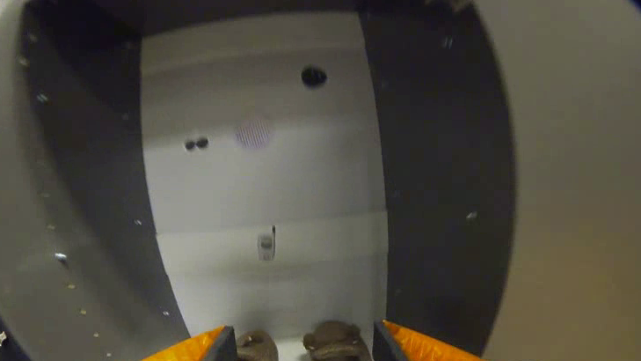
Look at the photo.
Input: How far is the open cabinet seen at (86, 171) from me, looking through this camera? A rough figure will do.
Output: 24 centimeters.
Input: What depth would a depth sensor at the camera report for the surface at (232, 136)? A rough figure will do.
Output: 38 centimeters.
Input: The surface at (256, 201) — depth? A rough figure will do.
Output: 39 centimeters.
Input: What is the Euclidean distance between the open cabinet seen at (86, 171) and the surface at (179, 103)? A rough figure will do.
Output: 18 centimeters.
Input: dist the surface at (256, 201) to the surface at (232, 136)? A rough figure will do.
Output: 11 centimeters.
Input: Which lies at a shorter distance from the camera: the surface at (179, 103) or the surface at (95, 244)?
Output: The surface at (95, 244).
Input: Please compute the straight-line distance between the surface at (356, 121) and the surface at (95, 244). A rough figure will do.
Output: 37 centimeters.
